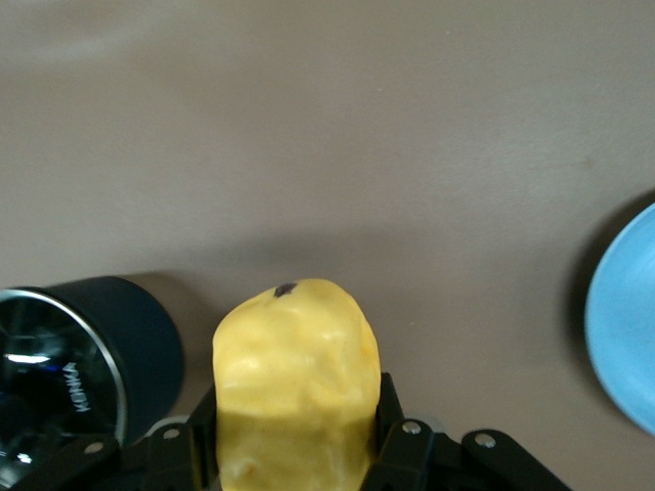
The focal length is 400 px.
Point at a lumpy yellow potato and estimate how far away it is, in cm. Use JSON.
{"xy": [297, 358], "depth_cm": 11.6}
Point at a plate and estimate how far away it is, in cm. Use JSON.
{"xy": [619, 316], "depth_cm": 28.6}
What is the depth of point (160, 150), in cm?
35.2
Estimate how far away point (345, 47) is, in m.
0.31
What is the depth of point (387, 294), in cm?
32.5
